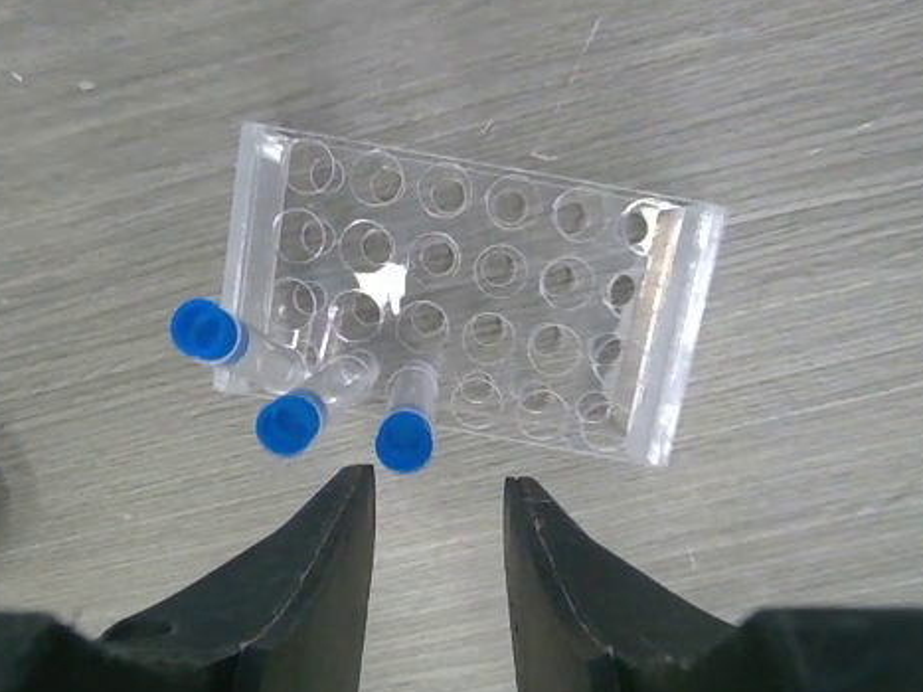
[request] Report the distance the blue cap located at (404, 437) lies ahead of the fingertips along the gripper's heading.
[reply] ~2 cm
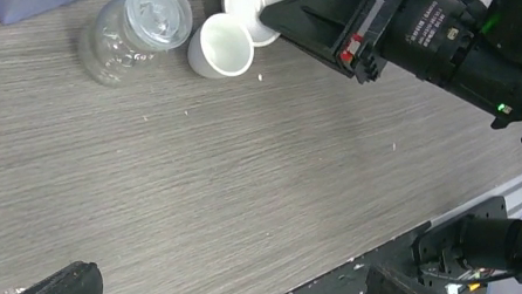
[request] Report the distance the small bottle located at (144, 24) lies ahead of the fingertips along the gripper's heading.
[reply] ~15 cm
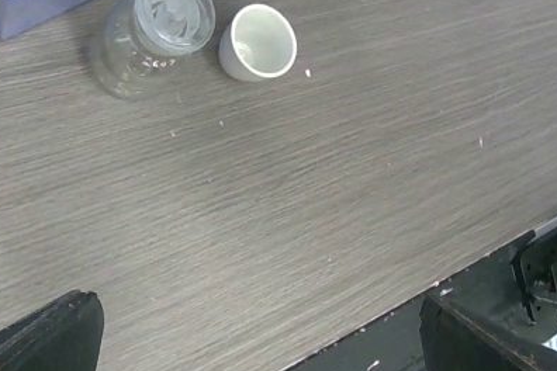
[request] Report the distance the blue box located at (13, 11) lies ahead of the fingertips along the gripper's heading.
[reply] ~16 cm
